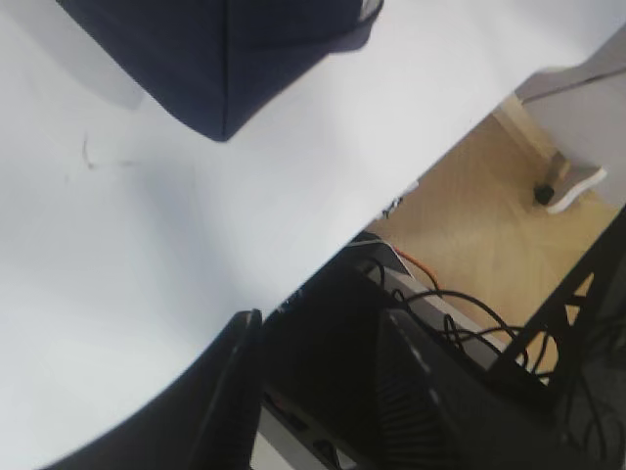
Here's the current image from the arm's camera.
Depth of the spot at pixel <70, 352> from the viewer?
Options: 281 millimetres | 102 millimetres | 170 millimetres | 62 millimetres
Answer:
281 millimetres
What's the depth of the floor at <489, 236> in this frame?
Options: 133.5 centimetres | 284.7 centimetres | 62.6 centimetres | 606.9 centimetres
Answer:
133.5 centimetres
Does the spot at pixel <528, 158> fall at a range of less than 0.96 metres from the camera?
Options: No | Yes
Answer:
No
